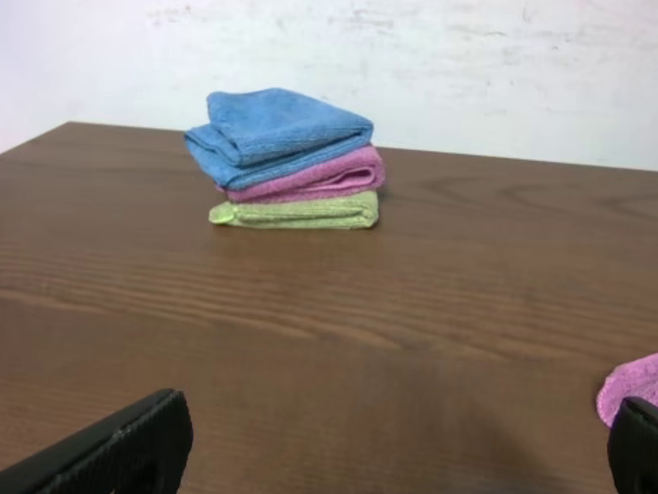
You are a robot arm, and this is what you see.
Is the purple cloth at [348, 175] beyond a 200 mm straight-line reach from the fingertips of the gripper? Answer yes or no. Yes.
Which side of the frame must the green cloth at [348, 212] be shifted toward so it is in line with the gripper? right
